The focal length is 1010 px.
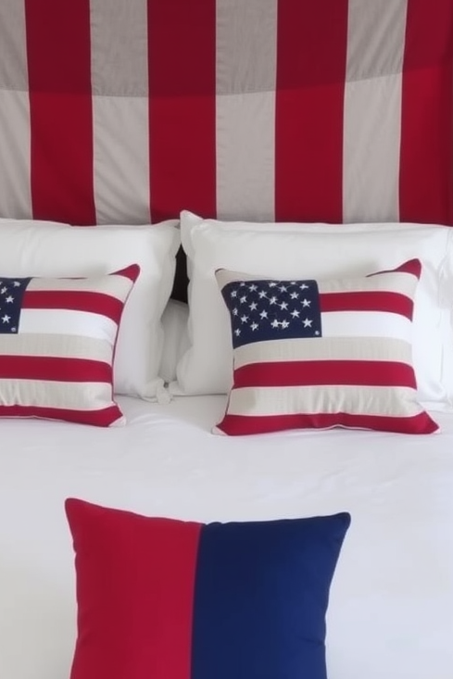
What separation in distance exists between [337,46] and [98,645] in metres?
1.53

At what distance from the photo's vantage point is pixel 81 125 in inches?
94.2

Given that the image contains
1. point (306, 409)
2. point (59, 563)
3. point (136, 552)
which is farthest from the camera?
point (306, 409)

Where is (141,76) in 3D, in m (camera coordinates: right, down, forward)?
(-0.20, -0.63, 2.35)

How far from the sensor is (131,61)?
235 centimetres

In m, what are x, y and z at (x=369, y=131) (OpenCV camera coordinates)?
(0.33, -0.49, 2.34)

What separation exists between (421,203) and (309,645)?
1346 millimetres

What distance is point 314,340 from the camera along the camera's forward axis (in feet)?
6.75

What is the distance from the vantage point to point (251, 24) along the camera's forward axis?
2307 mm

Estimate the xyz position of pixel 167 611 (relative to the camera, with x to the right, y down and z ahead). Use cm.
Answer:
(-7, 32, 125)

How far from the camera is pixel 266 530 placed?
4.28ft

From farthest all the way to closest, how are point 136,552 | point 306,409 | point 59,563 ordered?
1. point 306,409
2. point 59,563
3. point 136,552

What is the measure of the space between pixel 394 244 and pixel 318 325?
293mm

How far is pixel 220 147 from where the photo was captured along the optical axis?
238 centimetres

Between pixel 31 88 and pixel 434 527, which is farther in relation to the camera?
pixel 31 88

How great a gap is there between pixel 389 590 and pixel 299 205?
110 cm

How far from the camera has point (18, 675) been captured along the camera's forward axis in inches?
53.5

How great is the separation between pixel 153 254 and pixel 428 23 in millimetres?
821

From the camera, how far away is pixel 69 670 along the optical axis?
1.37 meters

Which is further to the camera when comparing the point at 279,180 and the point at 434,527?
the point at 279,180

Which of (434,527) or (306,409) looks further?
(306,409)

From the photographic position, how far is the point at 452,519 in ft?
5.63

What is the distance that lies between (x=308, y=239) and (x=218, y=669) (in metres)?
1.19
